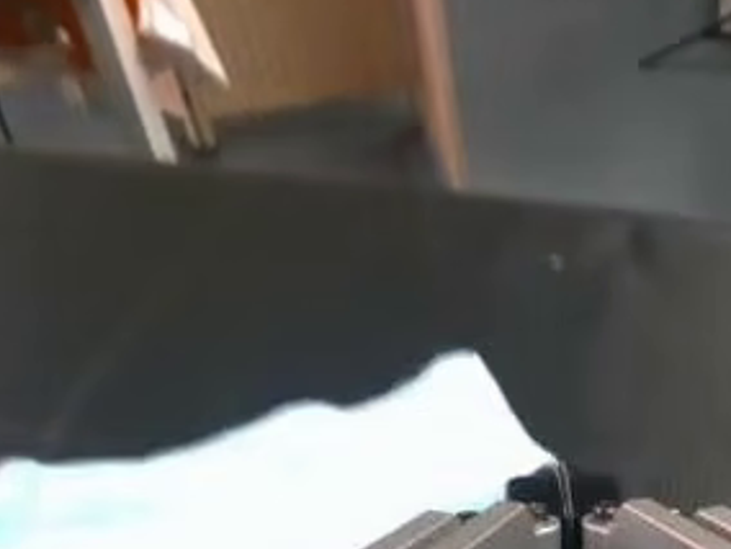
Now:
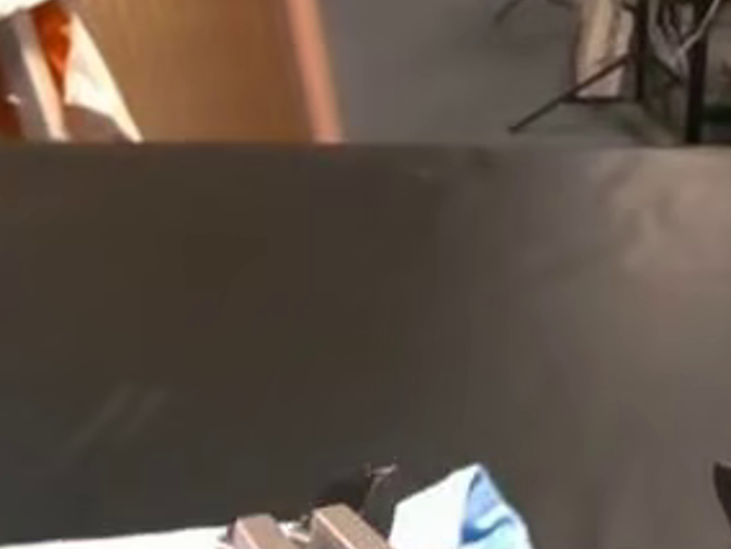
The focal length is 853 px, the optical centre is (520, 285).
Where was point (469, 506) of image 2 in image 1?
out of view
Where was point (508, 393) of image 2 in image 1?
out of view
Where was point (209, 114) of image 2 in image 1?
[314, 35]
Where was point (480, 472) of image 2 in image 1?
out of view
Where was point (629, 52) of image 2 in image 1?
out of view
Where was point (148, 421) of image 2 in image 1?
out of view
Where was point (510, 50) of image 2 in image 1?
out of view
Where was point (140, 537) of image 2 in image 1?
out of view
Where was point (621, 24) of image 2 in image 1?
out of view
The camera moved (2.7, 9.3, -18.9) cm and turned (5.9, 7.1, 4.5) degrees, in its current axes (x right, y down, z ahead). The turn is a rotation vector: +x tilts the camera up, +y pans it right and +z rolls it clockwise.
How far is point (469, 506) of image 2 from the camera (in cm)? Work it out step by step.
Match in image 1: out of view, so can't triangulate
Depth by eye ≈ 28.5 cm
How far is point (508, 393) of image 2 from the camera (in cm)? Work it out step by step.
Match in image 1: out of view, so can't triangulate
Depth by eye ≈ 33.8 cm
